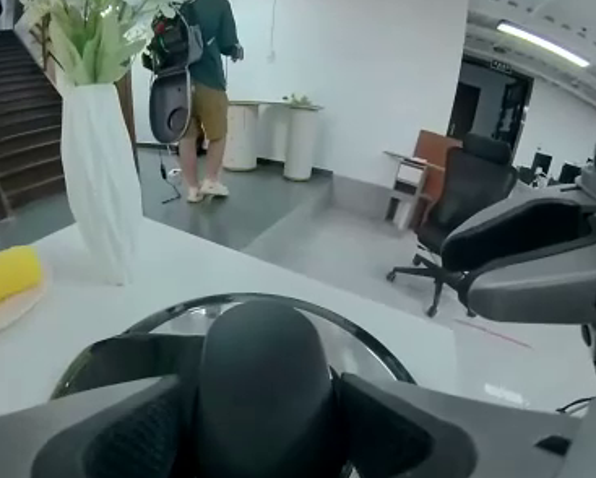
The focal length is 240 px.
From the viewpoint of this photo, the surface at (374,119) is 244 cm away.
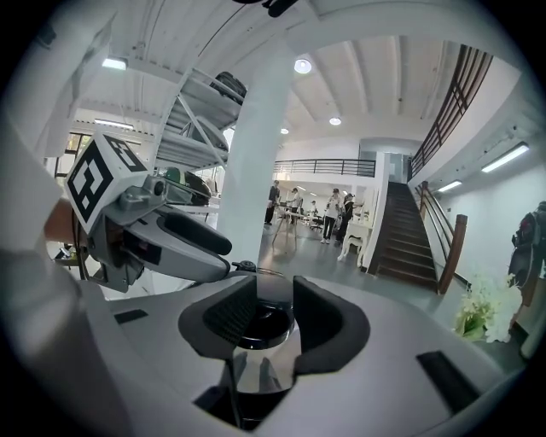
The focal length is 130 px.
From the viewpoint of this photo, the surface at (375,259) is 174 cm away.
